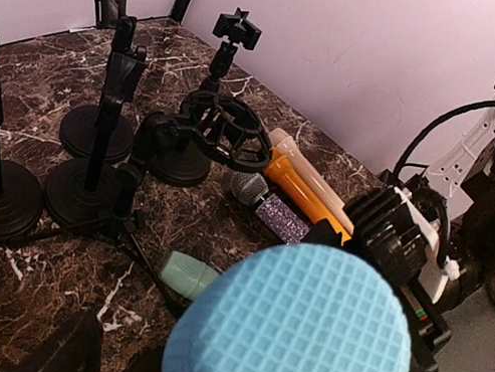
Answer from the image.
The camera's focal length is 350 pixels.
[request] To fix the centring error on the round-base stand near (19, 204), should the camera be rotated right or left?
[reply] left
[request] Trimming one side off the image so that the part of the round-base stand near (19, 204) is cut out, which side goes, the left or right?
[reply] left
